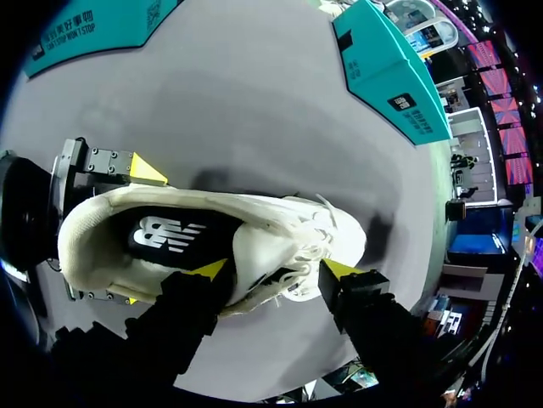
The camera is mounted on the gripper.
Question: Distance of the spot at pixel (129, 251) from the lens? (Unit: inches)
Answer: roughly 4.2 inches

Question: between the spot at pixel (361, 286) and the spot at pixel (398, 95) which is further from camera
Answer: the spot at pixel (398, 95)

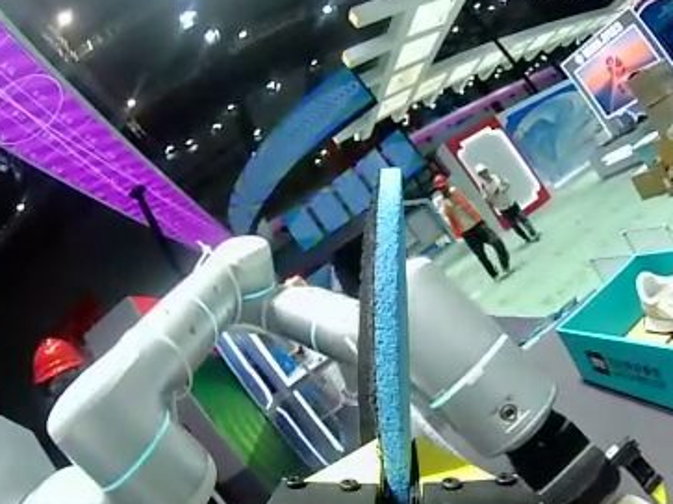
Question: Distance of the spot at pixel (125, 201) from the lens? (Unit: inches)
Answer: roughly 289.4 inches

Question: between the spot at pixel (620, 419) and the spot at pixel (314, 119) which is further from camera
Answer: the spot at pixel (314, 119)

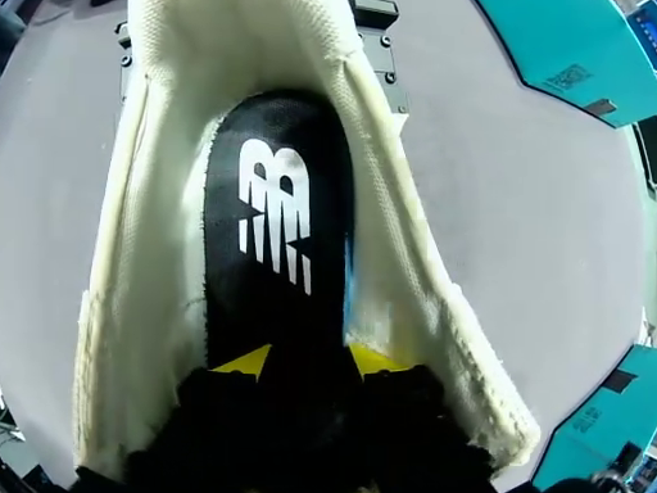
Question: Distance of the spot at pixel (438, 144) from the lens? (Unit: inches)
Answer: roughly 6.0 inches

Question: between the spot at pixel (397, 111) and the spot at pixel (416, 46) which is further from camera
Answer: the spot at pixel (416, 46)

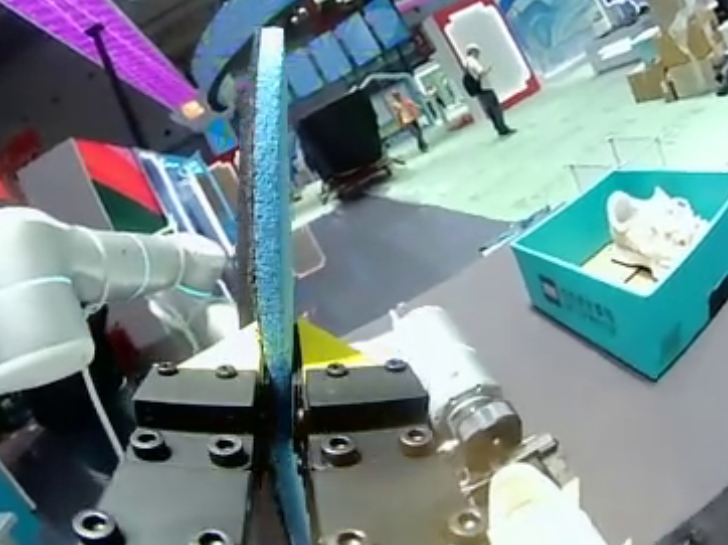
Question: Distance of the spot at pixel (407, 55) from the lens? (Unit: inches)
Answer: roughly 293.3 inches

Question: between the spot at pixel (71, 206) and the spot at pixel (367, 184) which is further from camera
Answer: the spot at pixel (367, 184)

